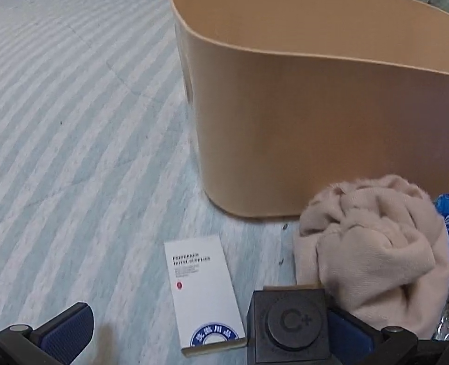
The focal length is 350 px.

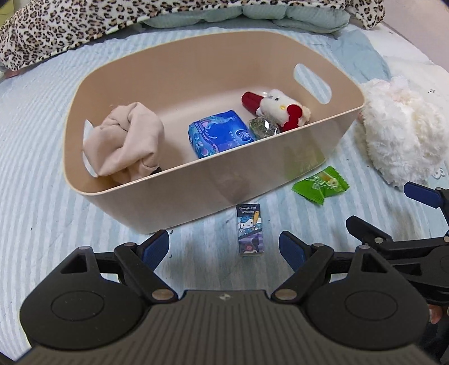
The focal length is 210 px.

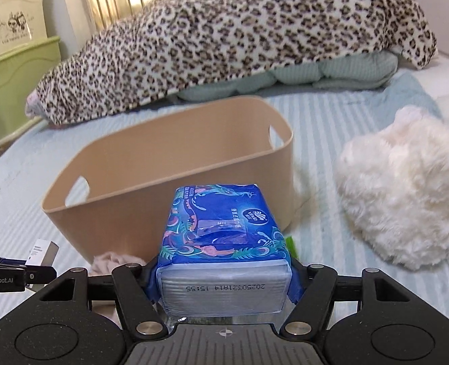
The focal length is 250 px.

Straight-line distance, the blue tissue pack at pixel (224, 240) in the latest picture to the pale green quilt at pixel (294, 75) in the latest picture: 0.694 meters.
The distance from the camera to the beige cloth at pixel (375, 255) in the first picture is 0.125 meters.
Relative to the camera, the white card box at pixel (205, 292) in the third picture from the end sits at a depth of 0.170 meters.
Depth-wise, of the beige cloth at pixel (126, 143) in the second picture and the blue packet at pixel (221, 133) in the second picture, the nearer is the beige cloth.
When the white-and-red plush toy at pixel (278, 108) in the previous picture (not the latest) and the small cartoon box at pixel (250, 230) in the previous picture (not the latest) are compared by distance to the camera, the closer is the small cartoon box.
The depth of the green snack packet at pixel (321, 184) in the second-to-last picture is 0.235 meters.
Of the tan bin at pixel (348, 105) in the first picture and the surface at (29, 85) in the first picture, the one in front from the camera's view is the tan bin at pixel (348, 105) in the first picture.
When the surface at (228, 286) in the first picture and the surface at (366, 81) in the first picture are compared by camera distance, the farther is the surface at (228, 286) in the first picture.
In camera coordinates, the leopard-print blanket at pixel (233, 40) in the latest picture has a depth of 0.600 meters.
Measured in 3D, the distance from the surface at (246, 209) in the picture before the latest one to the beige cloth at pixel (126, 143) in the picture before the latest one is 0.132 meters.
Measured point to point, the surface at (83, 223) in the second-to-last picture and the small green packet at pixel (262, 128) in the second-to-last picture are 0.254 meters apart.
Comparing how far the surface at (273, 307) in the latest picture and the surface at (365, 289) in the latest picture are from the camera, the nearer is the surface at (365, 289) in the latest picture.
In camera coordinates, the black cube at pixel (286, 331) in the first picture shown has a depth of 0.121 meters.
